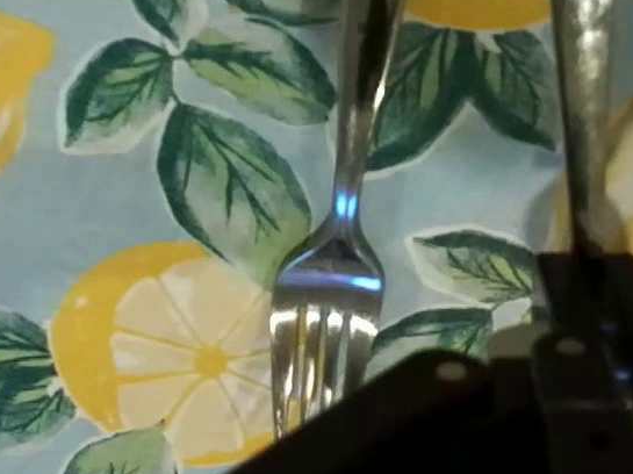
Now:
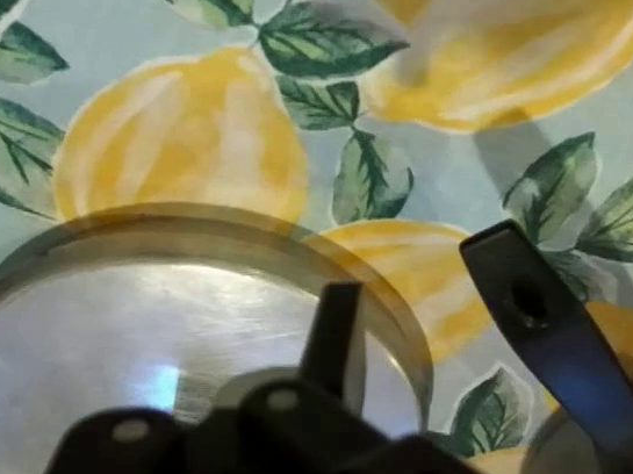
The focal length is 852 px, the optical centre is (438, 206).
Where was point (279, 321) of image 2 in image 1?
out of view
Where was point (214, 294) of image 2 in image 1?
out of view
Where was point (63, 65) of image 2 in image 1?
out of view
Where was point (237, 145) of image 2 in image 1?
out of view
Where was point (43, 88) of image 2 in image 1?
out of view
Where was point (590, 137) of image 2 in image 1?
out of view
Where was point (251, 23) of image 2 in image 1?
out of view
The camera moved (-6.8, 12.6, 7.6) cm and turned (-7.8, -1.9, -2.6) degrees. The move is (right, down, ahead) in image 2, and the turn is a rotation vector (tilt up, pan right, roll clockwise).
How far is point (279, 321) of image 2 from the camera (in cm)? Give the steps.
In image 1: out of view, so can't triangulate
Depth by eye ≈ 24.6 cm
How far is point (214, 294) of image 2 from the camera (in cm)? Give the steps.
In image 1: out of view, so can't triangulate
Depth by eye ≈ 23.9 cm
